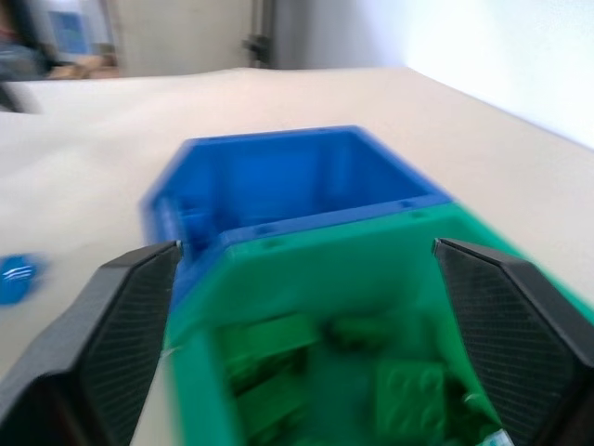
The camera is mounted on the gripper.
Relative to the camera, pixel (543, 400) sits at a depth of 0.061 m.
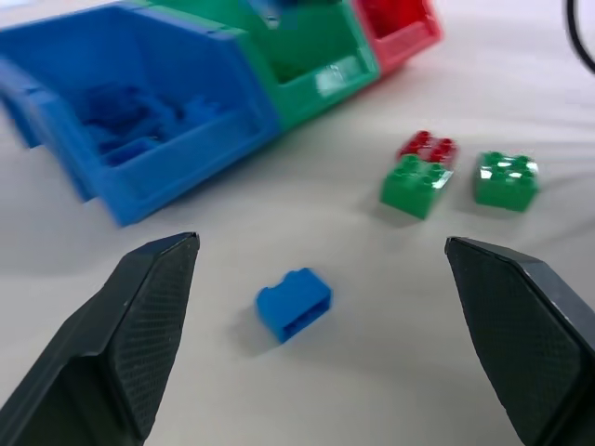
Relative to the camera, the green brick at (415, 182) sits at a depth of 0.228 m.
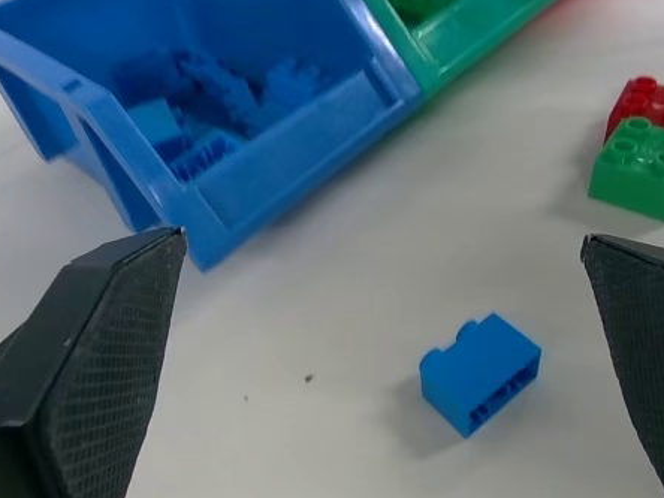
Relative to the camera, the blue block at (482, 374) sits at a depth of 0.175 m.
